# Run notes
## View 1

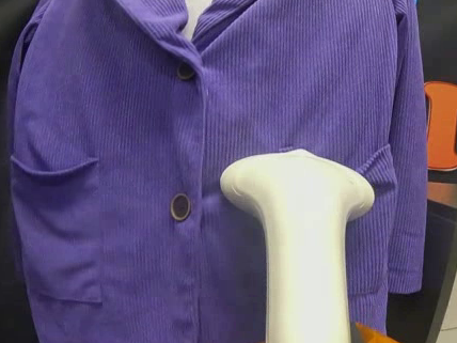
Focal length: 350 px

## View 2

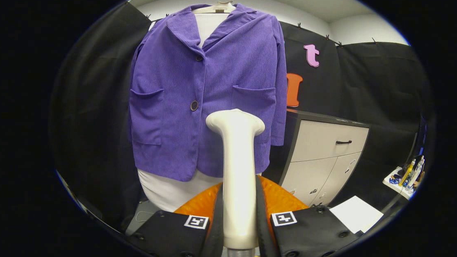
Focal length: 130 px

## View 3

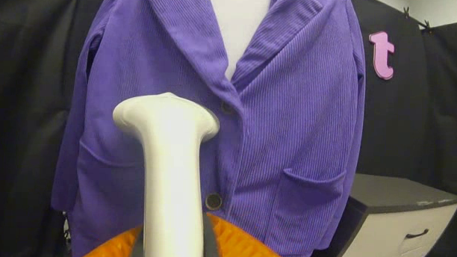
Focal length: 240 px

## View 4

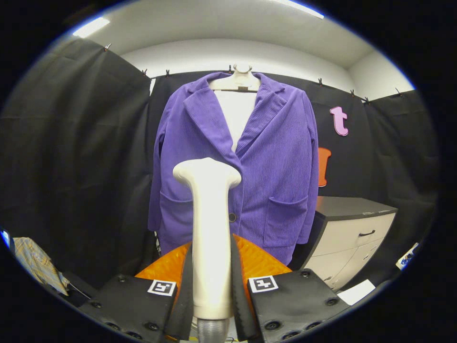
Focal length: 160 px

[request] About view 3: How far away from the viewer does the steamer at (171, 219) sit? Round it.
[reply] 12 centimeters
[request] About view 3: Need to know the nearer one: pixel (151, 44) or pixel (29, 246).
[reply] pixel (151, 44)
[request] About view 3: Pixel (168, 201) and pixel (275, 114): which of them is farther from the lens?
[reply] pixel (275, 114)
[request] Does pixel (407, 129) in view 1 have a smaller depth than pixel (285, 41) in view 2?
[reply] yep
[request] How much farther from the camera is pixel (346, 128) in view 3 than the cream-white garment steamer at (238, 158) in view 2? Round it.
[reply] 16 centimeters
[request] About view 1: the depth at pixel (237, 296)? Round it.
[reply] 25 centimeters
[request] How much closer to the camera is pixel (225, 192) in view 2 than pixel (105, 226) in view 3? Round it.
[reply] 14 centimeters
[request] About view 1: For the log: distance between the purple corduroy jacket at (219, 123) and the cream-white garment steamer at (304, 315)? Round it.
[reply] 18 centimeters
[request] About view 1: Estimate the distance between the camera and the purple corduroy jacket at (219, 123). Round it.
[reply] 26 centimeters
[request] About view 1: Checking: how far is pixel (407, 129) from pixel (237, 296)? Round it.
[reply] 22 centimeters
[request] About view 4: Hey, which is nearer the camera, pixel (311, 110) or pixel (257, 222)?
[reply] pixel (257, 222)
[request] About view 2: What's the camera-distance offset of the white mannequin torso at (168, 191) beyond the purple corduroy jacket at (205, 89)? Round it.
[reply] 6 centimeters
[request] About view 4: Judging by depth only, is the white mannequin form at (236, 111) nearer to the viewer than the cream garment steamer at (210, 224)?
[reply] nope
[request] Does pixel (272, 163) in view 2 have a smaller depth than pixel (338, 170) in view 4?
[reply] yep
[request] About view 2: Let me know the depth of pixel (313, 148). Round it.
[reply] 36 centimeters
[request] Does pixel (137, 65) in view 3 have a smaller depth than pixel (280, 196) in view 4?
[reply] yep
